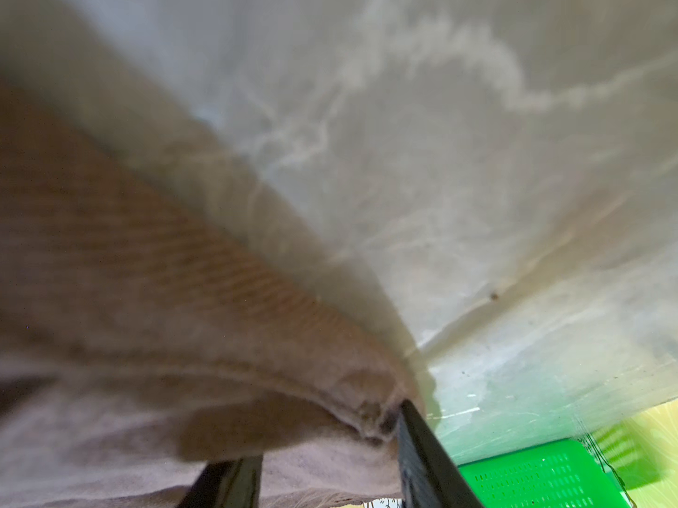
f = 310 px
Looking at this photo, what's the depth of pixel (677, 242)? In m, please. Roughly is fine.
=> 0.07 metres
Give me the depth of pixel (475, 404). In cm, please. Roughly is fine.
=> 15 centimetres
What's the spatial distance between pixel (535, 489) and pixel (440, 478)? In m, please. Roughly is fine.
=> 0.53 metres
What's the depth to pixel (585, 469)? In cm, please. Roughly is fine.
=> 44 centimetres
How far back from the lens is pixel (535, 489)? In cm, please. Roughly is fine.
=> 46 centimetres
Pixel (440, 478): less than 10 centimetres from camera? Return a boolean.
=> true
